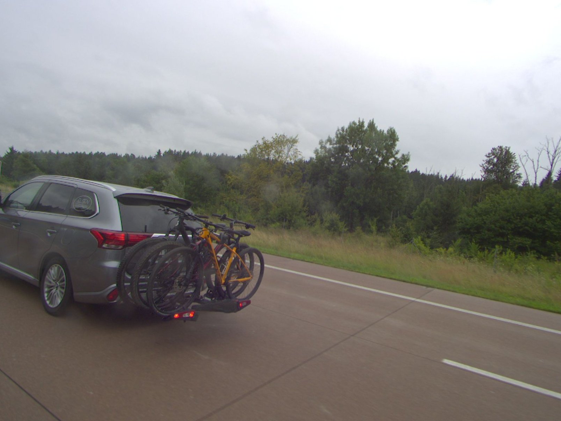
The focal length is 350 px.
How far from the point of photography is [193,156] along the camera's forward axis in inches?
1913

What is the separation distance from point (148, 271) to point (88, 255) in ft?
3.69

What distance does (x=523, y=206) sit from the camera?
2945 centimetres

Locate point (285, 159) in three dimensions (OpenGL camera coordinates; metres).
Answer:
(0.74, 6.73, -47.82)

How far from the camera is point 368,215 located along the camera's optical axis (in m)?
38.9

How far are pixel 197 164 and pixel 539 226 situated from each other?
130ft

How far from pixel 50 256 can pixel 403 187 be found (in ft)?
134

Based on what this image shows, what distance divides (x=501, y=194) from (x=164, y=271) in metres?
38.2

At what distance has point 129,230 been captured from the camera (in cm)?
394

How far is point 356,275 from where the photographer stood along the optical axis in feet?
36.1

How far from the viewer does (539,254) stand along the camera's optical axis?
95.4 ft

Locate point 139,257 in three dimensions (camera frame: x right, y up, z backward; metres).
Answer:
(-1.34, -0.44, -3.38)

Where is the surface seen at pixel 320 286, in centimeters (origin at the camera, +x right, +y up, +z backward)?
(100, -178, -837)

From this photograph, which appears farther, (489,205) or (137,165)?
(137,165)

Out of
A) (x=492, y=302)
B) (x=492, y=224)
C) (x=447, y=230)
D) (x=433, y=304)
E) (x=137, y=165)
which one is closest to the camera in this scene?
(x=433, y=304)

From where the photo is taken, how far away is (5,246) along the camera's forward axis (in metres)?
4.94

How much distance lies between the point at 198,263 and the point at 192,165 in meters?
46.4

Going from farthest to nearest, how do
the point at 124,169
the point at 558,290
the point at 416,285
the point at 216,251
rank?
the point at 124,169 > the point at 558,290 > the point at 416,285 > the point at 216,251

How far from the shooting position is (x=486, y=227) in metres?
30.8

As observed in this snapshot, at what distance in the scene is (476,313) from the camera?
743cm

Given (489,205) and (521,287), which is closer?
(521,287)

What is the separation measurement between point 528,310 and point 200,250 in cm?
945
